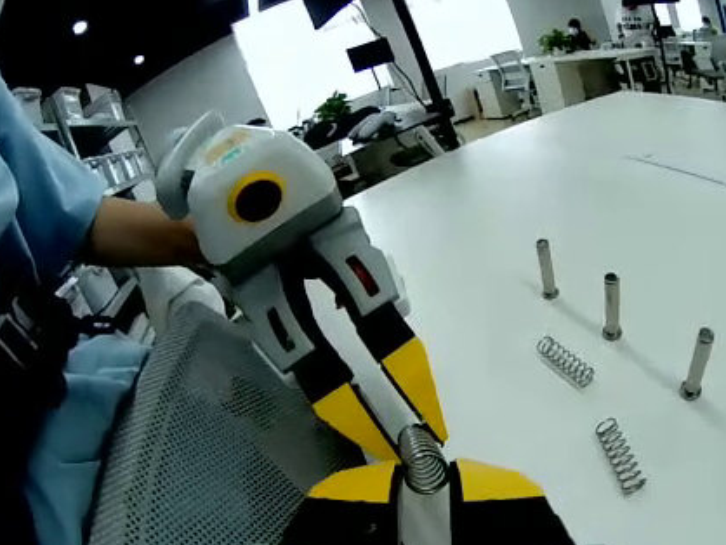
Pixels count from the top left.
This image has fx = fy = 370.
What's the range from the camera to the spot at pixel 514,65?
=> Somewhere near 3502 mm.
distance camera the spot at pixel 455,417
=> Its depth is about 252 mm.
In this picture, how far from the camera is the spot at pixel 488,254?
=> Close to 419 mm.
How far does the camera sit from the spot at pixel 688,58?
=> The spot at pixel 688,58 sits about 2286 mm away.
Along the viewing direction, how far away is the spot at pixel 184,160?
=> 164 mm or so.
